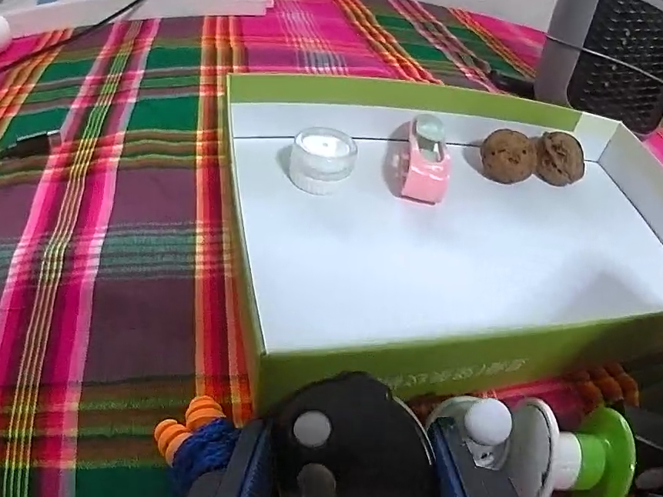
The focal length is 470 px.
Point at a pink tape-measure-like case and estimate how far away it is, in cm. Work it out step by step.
Location: (421, 163)
Edges: (403, 157), (449, 162)
Size in the image = sqrt((449 - 403)^2 + (162 - 157)^2) = 46 px
Real size: about 2.0 cm
Depth = focal length * real size / size in the image = 470 * 2.0 / 46 = 20.4 cm
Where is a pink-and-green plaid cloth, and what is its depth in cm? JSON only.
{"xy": [58, 265], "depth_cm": 15.0}
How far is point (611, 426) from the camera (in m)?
0.119
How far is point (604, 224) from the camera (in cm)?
23.1
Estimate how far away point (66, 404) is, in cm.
12.2
